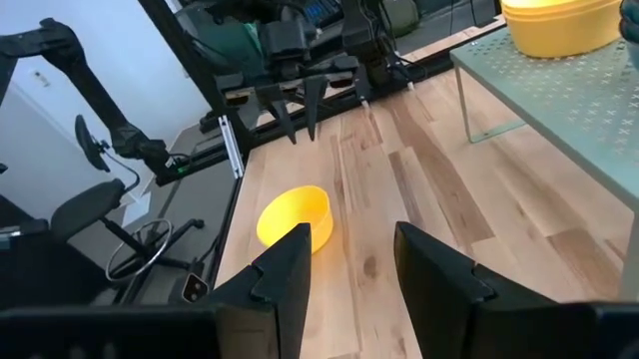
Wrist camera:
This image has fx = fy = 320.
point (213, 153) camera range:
85 centimetres
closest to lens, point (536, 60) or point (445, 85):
Point (536, 60)
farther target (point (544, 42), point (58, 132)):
Point (58, 132)
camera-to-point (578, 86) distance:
28 centimetres
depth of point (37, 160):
235 centimetres
